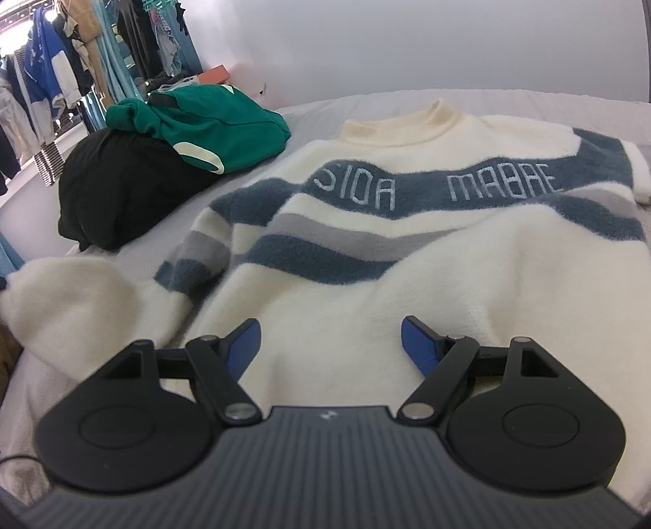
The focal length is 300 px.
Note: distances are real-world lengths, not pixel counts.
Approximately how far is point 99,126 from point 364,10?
1.631m

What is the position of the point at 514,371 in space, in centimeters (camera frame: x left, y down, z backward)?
(-5.0, 2.9, -6.5)

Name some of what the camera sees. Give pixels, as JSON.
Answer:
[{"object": "white bed", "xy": [529, 102]}, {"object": "cream sweater", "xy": [468, 285]}]

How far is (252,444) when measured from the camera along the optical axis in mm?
48

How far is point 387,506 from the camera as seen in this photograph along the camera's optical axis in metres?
0.035

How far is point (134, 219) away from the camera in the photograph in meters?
0.480

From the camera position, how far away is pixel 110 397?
0.053 meters

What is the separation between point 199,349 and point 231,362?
14 millimetres

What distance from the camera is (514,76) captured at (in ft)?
3.521

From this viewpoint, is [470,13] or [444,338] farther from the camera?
[470,13]

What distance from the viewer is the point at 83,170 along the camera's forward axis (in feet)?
1.480

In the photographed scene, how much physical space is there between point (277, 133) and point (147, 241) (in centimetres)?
36.4

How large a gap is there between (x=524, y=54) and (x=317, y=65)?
3.970 feet

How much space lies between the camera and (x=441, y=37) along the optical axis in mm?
1134

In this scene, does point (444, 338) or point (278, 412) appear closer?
point (278, 412)

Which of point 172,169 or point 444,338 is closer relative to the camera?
point 444,338

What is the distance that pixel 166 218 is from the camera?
0.521 metres

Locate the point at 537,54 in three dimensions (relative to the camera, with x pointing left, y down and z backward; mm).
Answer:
(-1033, -1022, -923)
